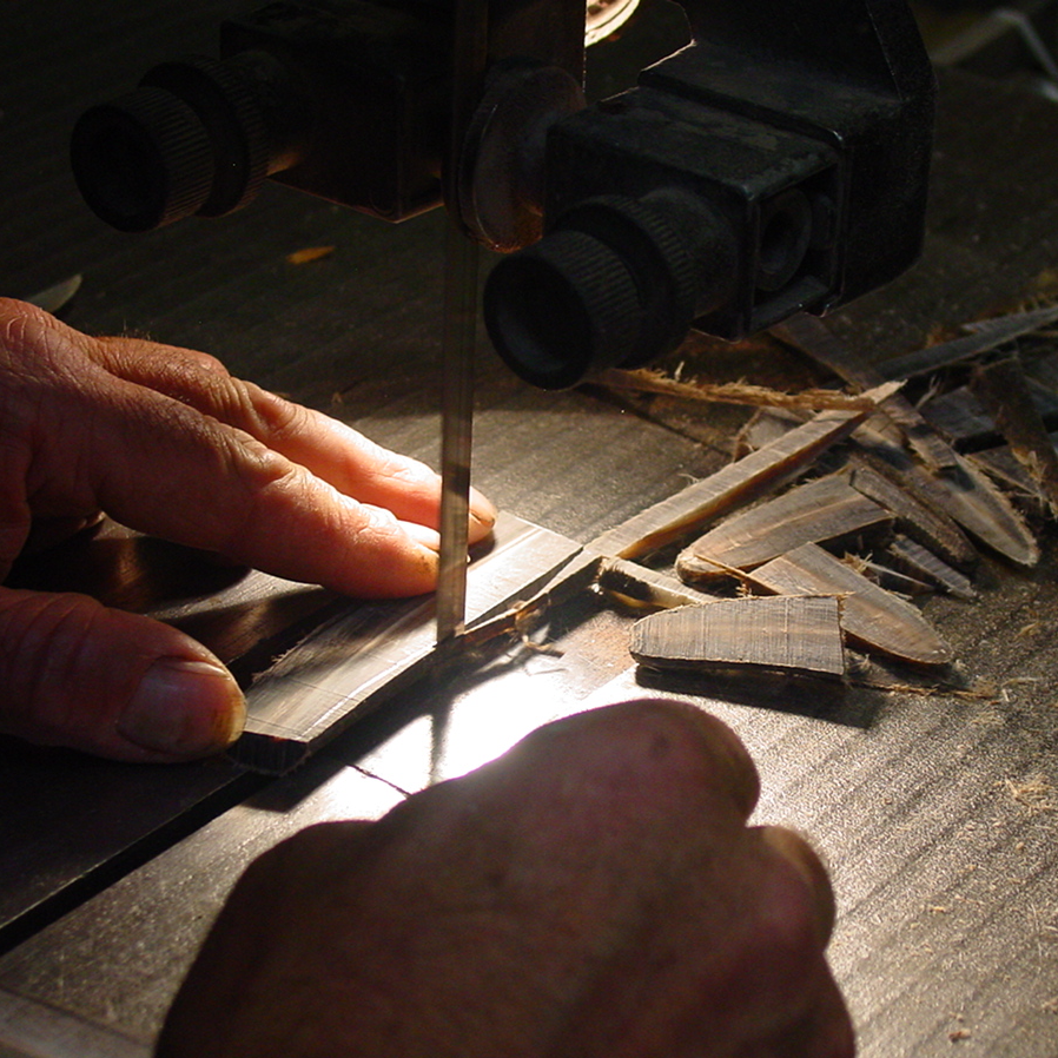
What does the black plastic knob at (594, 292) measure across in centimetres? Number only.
3.0
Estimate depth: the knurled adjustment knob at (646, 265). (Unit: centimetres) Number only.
31.4
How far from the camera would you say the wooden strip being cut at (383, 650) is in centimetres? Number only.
41.1
